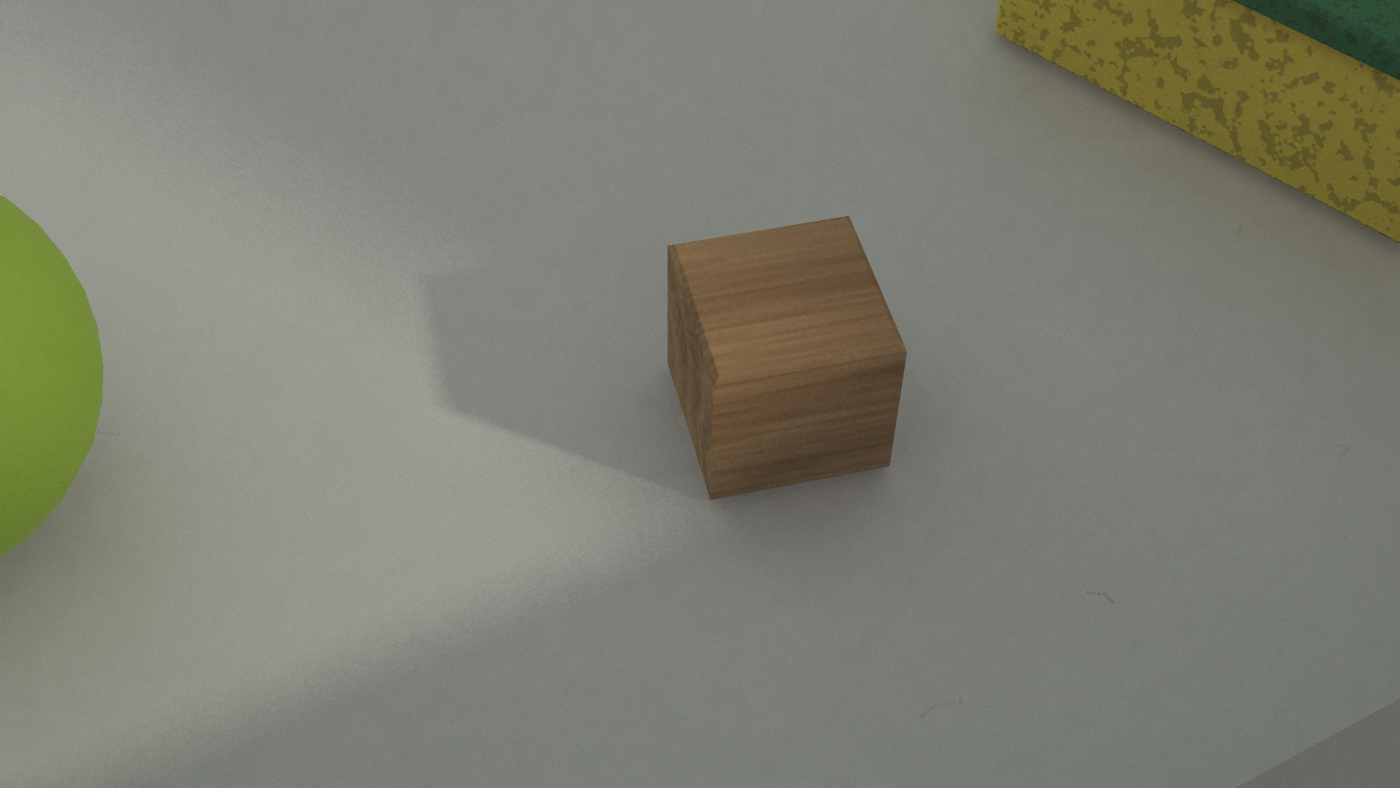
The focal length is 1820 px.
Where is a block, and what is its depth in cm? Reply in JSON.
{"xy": [782, 356], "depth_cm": 25.0}
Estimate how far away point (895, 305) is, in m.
0.294
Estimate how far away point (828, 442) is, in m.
0.264
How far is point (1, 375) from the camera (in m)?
0.228
